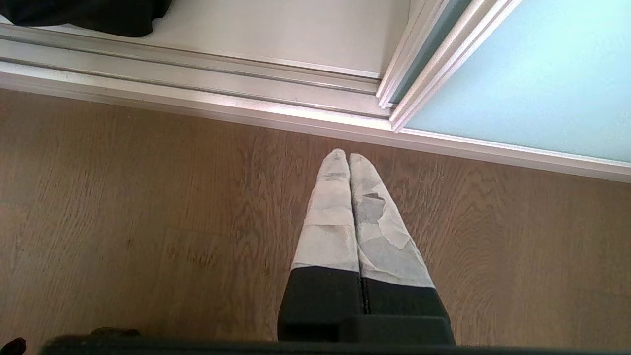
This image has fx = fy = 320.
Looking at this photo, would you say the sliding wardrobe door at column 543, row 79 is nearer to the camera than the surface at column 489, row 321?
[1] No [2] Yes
[2] Yes

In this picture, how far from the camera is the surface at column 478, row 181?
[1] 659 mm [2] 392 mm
[1] 659 mm

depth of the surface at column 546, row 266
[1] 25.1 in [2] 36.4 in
[1] 25.1 in

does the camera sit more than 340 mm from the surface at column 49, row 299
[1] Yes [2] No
[1] Yes

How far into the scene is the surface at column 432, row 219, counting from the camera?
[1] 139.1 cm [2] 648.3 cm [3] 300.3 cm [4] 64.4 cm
[4] 64.4 cm

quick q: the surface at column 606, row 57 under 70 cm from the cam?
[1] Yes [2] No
[1] Yes

